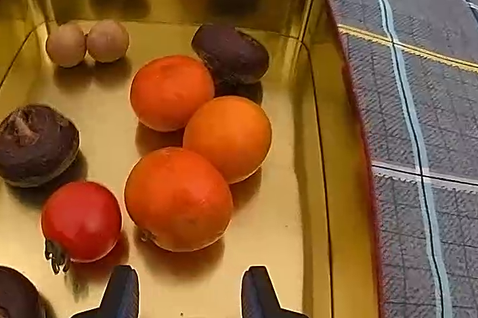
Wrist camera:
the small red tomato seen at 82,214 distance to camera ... 0.146 m
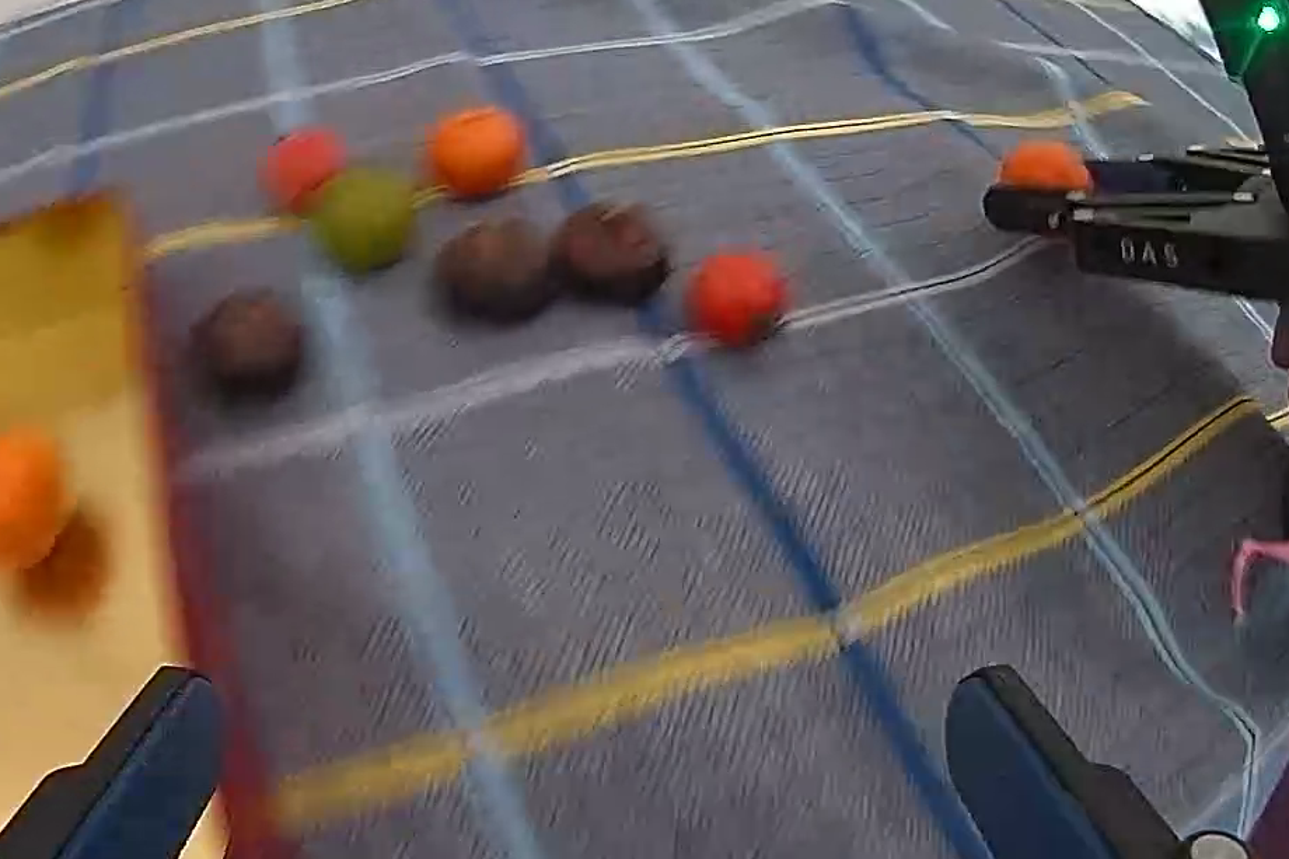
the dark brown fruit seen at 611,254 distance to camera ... 0.284 m
